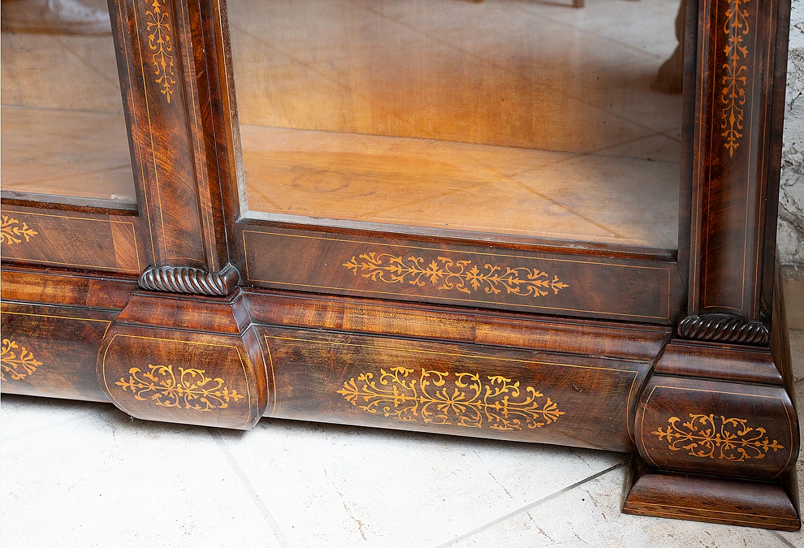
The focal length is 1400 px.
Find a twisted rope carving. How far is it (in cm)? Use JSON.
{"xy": [189, 280], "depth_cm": 143.5}
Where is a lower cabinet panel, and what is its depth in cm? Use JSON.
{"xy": [450, 388], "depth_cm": 143.0}
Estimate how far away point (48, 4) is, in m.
1.394
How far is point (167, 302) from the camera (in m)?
1.449
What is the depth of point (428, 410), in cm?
144.7
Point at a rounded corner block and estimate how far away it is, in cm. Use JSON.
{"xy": [183, 376], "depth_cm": 144.8}
